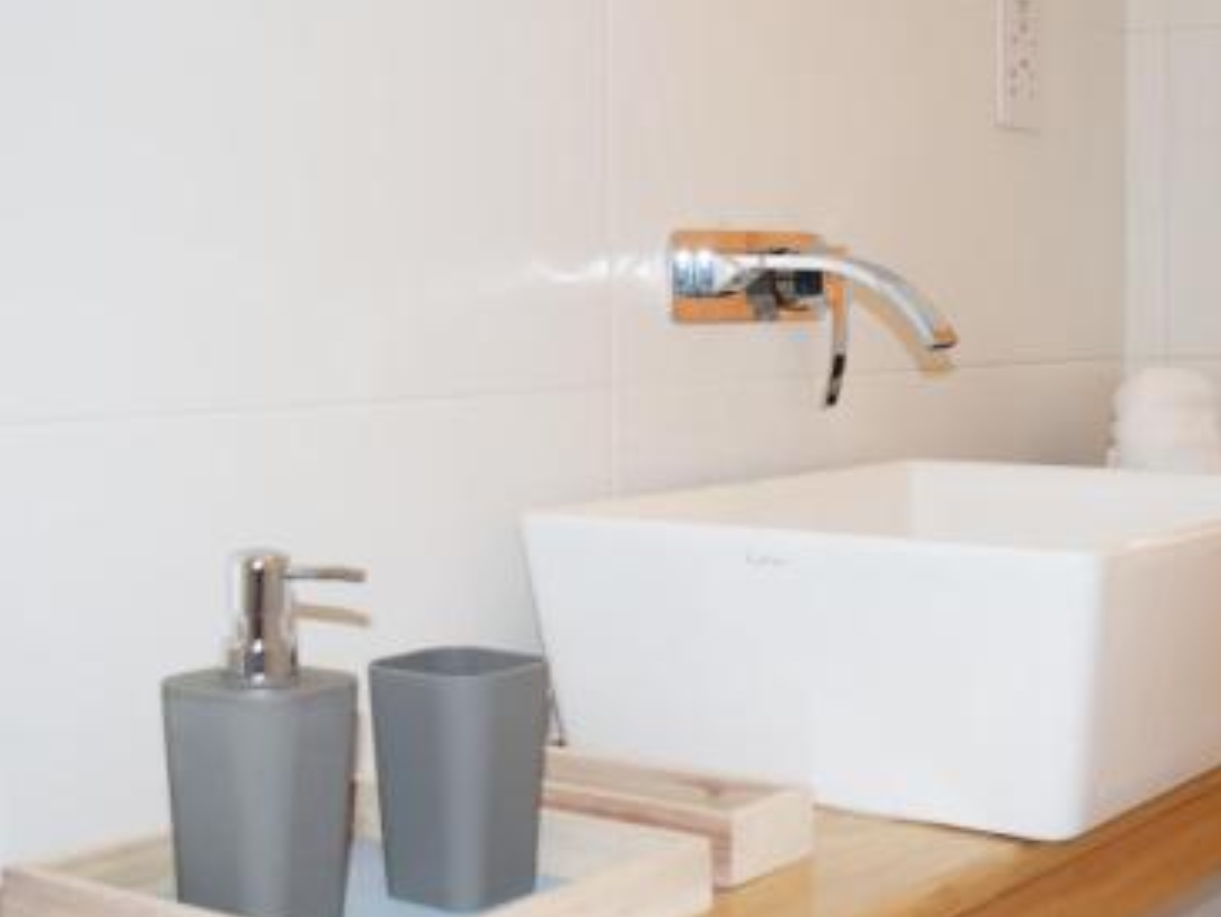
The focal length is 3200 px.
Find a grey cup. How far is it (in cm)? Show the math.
Pixel: (459, 774)
Opposite edges: (459, 647), (459, 908)
Apparent size = 908 - 647 = 261 px
Real size ~ 11.8 cm
Depth = focal length * real size / apparent size = 3200 * 11.8 / 261 = 144.7 cm
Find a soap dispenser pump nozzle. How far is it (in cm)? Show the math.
Pixel: (269, 614)
Opposite edges: (249, 684), (286, 553)
Apparent size = sqrt((286 - 249)**2 + (684 - 553)**2) = 136 px
Real size ~ 5.9 cm
Depth = focal length * real size / apparent size = 3200 * 5.9 / 136 = 138.8 cm
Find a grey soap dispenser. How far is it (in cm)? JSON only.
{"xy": [262, 761], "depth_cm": 137.1}
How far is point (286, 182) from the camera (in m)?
1.63
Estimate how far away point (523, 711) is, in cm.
144.9
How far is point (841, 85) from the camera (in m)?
2.12
